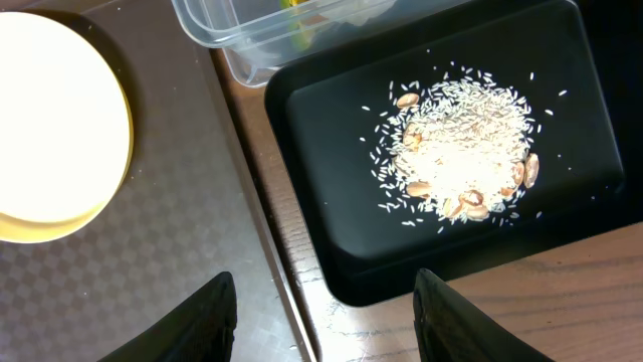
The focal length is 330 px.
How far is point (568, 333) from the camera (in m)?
0.283
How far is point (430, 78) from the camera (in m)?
0.266
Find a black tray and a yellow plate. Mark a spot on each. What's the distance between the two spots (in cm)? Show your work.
Black tray: pixel (507, 38), depth ≈ 26.2 cm
Yellow plate: pixel (65, 116), depth ≈ 27.8 cm
Gap in the image plane ≈ 37.6 cm
Depth gap = 27.8 − 26.2 = 1.6 cm
Total distance = √(gap in the image plane² + depth gap²) = √(37.6² + 1.6²) = 37.6 cm
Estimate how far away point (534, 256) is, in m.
0.279
